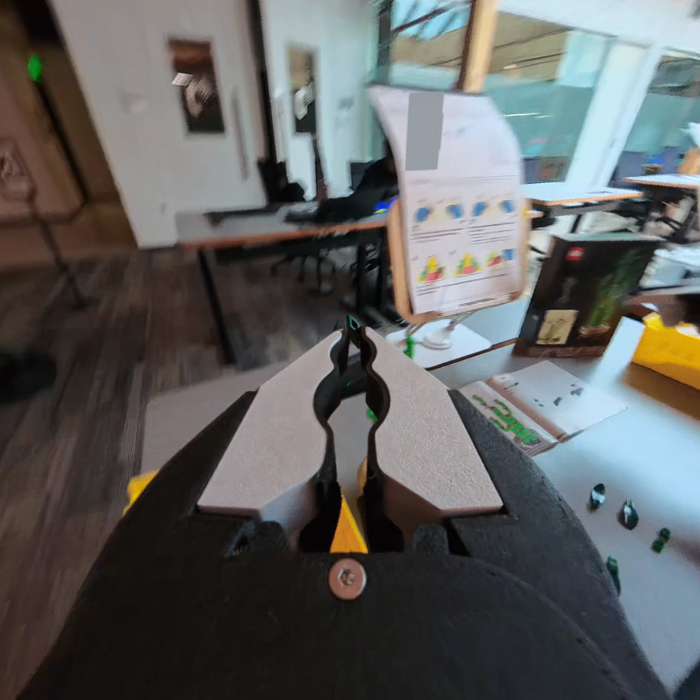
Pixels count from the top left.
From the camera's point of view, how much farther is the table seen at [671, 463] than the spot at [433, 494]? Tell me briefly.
Depth-wise, the table seen at [671, 463] exceeds the spot at [433, 494] by 41.1 centimeters.
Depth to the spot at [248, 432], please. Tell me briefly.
Relative to the camera, the spot at [248, 432] sits at a depth of 8.2 centimeters.
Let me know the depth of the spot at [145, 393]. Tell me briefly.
The camera is separated from the spot at [145, 393] by 175.2 centimeters.
